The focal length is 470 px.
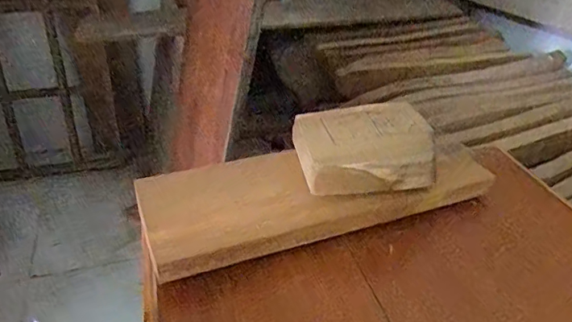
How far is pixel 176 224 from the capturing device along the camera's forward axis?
0.465 meters

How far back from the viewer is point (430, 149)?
502 mm

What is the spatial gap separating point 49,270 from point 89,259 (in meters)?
0.048

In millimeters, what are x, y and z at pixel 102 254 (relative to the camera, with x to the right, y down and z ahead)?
(-219, 112, 566)

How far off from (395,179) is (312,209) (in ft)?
0.302

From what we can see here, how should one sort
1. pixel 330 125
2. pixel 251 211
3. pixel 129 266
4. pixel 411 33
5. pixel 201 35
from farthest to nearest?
pixel 411 33, pixel 129 266, pixel 330 125, pixel 251 211, pixel 201 35

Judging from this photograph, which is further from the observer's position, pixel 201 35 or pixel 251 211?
pixel 251 211

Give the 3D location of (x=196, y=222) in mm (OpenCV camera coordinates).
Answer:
(-88, 61, 464)

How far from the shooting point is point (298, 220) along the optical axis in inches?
18.84

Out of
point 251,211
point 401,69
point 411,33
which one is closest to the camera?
point 251,211

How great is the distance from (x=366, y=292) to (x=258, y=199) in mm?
145

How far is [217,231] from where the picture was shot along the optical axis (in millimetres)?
460

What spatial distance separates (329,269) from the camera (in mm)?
481

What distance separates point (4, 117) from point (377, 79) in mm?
863

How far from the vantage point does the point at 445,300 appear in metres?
0.478

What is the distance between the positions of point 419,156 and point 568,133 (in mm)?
607

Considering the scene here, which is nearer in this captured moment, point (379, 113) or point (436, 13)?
point (379, 113)

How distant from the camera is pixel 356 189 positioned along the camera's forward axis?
49.0 cm

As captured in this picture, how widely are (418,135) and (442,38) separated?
93.4 centimetres

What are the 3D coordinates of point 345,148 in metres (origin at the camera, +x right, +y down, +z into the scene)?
(0.062, -0.013, 0.494)

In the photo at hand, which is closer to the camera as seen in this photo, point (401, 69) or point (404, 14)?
point (401, 69)

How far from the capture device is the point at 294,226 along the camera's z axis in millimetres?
476

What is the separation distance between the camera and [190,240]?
0.446m
